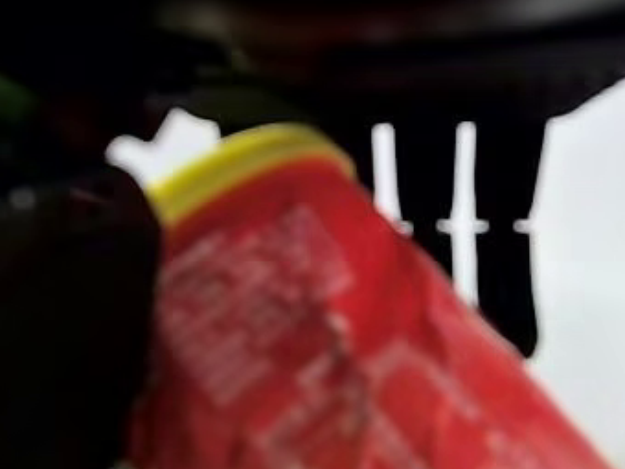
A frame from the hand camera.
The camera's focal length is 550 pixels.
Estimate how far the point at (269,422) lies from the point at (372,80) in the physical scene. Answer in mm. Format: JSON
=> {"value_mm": 48}
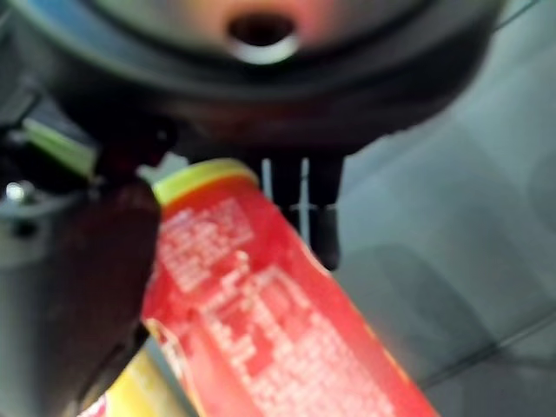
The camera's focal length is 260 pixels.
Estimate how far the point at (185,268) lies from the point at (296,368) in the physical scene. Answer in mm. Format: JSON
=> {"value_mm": 45}
